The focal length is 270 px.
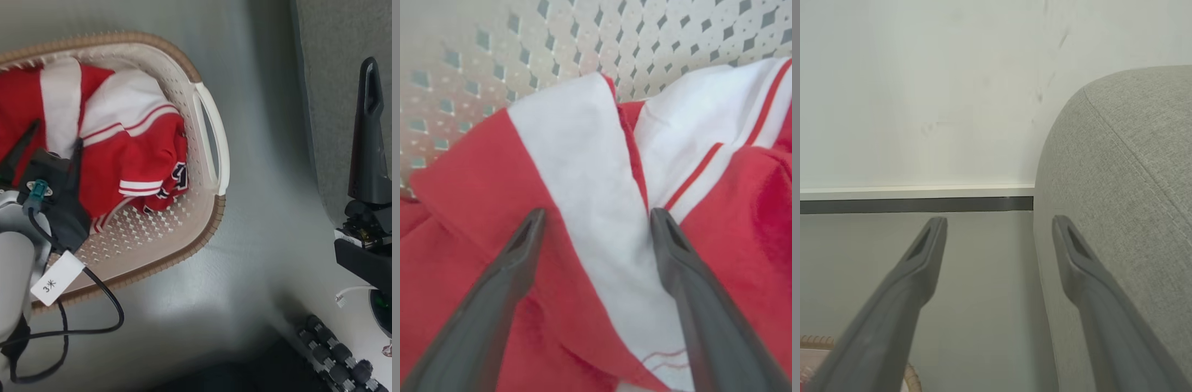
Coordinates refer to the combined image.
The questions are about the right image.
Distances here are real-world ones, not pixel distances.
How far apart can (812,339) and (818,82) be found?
1.283 feet

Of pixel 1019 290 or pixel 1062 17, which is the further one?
pixel 1019 290

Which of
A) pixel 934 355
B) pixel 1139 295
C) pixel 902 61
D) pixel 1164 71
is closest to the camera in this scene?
pixel 1139 295

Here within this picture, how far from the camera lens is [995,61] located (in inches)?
16.68

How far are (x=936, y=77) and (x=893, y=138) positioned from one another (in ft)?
0.451

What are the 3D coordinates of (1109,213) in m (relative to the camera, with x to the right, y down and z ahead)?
(0.074, 0.011, 0.170)

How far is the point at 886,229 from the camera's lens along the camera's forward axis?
0.561 metres

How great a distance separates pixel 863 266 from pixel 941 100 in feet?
1.086

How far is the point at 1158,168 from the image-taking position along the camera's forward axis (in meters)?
0.155

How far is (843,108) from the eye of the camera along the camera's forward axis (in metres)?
0.469

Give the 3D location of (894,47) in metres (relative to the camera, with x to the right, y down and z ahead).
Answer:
(-0.153, -0.220, 0.415)

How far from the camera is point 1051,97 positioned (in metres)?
0.453

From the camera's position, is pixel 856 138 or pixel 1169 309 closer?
pixel 1169 309

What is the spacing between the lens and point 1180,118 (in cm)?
17.6

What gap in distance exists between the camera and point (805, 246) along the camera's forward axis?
527 millimetres

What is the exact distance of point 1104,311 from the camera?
65mm

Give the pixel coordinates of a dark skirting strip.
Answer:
[844, 206]

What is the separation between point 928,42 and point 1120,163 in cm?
35.8
